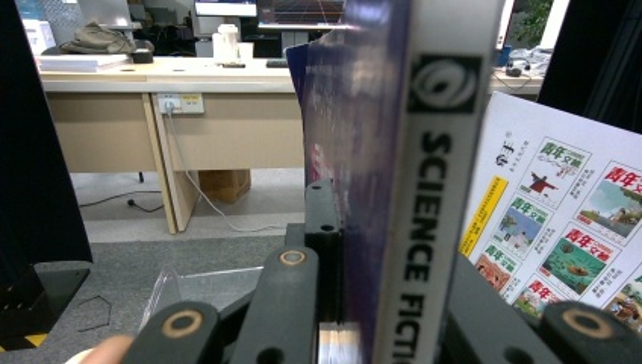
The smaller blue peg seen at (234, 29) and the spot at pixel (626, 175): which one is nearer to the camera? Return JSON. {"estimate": null}
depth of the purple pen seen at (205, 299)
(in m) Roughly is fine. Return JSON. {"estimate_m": null}
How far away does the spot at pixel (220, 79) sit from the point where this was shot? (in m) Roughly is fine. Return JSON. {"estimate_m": 1.3}
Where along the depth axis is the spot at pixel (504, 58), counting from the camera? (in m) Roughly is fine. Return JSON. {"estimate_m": 1.7}
